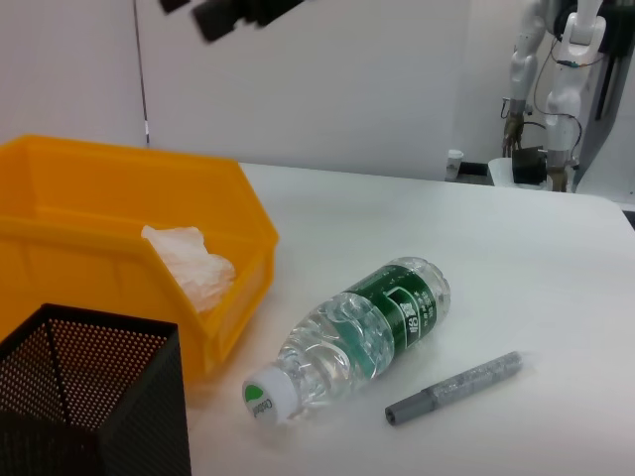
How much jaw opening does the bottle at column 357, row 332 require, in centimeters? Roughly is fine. 6 centimeters
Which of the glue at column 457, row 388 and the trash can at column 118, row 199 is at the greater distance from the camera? The trash can
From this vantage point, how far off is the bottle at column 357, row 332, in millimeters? 384 millimeters
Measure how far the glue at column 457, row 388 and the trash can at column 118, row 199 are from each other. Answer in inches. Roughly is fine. 12 inches
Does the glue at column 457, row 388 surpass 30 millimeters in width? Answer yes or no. No
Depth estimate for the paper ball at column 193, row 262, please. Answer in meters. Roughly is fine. 0.45 meters
